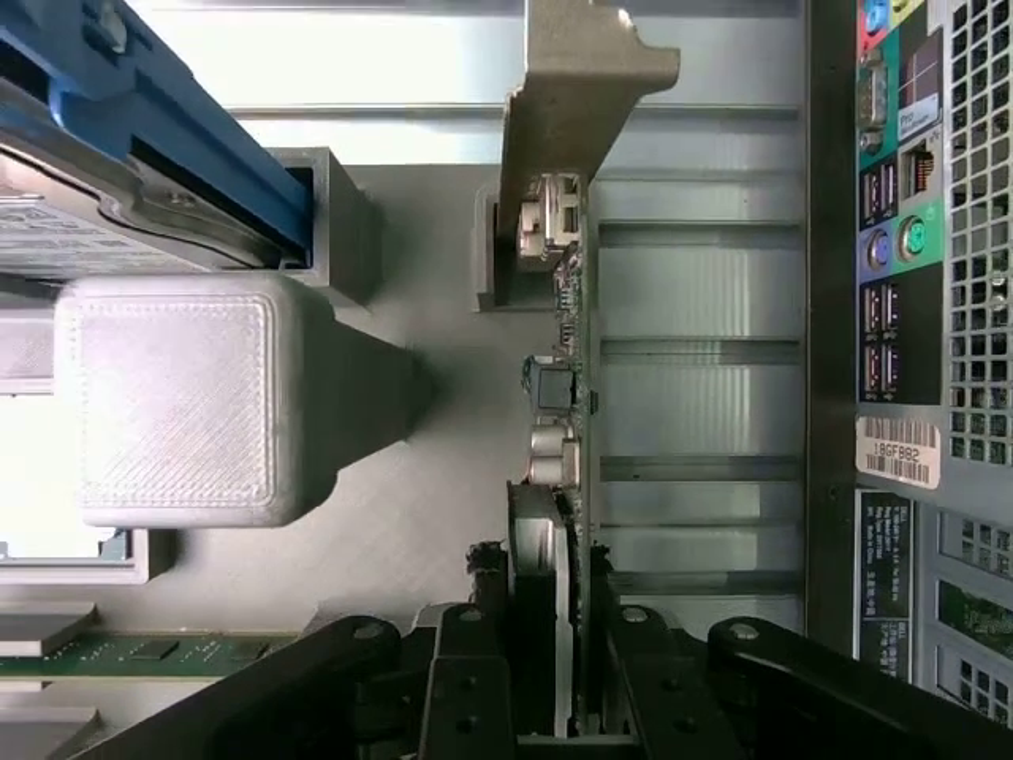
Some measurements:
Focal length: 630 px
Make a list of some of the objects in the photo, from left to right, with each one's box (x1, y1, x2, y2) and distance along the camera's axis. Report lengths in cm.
- white plastic box: [55, 272, 410, 527]; 6.7 cm
- computer tower: [807, 0, 1013, 727]; 17.0 cm

